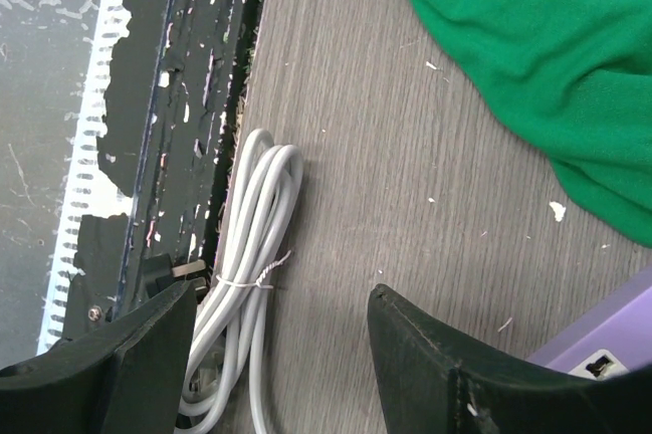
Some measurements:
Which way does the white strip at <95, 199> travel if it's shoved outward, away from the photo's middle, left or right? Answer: Left.
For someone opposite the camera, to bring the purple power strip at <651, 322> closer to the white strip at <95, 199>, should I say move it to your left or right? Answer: Right.
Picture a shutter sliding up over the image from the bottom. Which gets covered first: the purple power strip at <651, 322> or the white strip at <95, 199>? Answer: The purple power strip.
